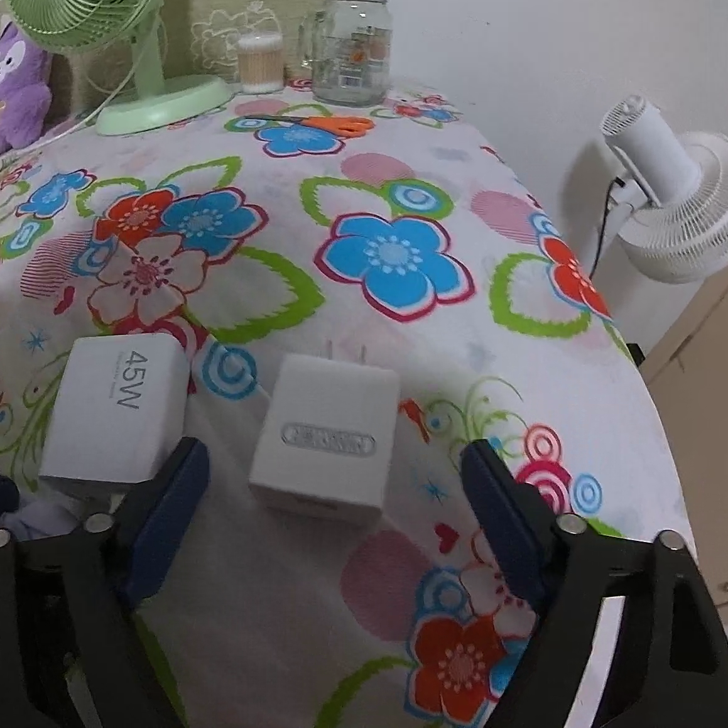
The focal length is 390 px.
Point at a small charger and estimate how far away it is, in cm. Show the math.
Location: (325, 436)
Endpoints: (263, 426), (391, 450)
Size in pixels = sqrt((391 - 263)^2 + (450 - 426)^2) = 130 px
Real size: about 3.7 cm
Distance = focal length * real size / size in pixels = 390 * 3.7 / 130 = 11.1 cm
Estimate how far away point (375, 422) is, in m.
0.111
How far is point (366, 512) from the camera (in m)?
0.100
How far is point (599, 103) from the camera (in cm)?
43.2
